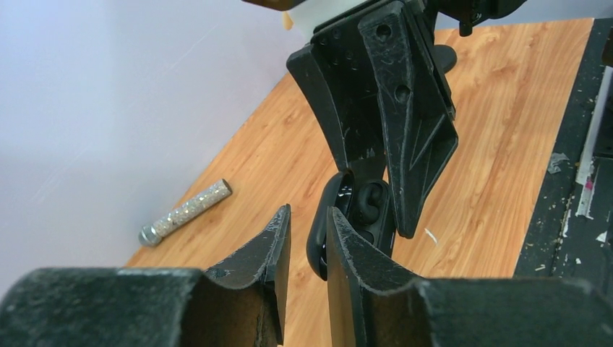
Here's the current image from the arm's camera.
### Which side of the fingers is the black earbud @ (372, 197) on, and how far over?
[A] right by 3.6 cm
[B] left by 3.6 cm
A

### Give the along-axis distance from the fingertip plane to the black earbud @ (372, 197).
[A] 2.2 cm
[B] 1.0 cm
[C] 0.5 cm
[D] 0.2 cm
A

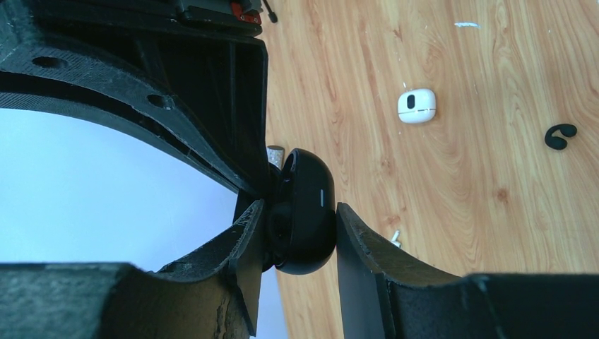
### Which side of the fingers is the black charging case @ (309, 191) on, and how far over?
Right by 0.3 cm

